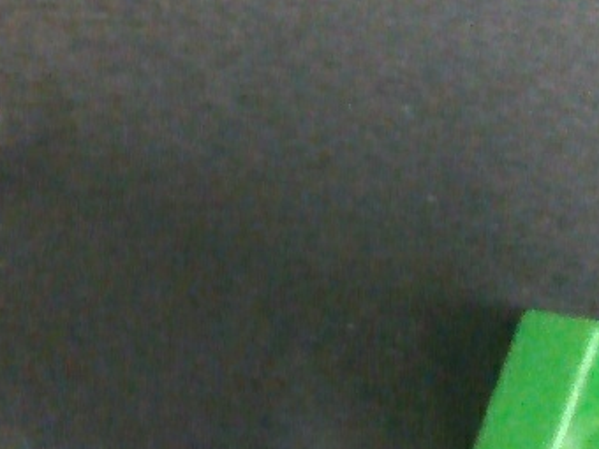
How far does the camera sit from the spot at (x=180, y=210)? Answer: 17.0 centimetres
Can you tell how far the spot at (x=191, y=161) is from the camera? Answer: 17.0 centimetres
How far is it from the spot at (x=238, y=66) over to the spot at (x=312, y=279)? Answer: 3.6 centimetres
Depth reading at the spot at (x=205, y=338)? Answer: 16.9 centimetres
